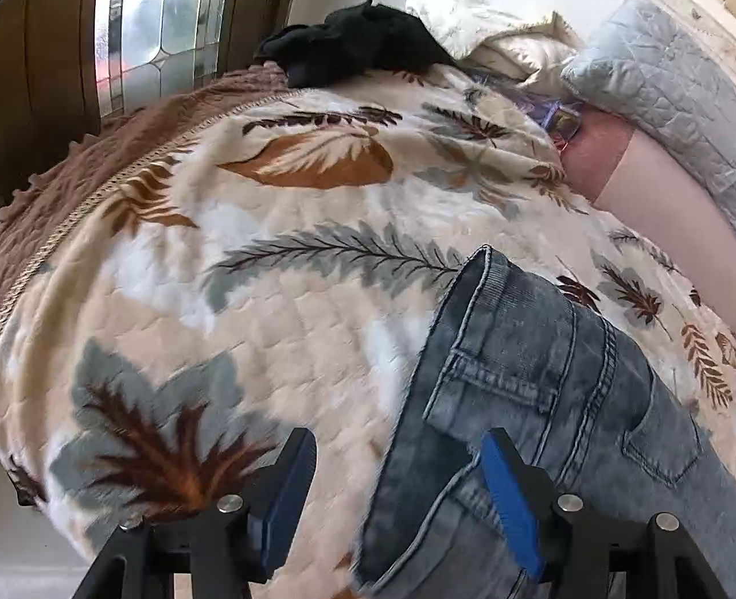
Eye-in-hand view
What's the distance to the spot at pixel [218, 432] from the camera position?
161 mm.
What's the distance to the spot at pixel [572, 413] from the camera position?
161 mm.
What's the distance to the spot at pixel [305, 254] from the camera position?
250 mm.
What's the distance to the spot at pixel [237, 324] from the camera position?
201 mm.
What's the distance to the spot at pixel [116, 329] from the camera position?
177 mm.
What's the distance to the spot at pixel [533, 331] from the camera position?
184 mm.
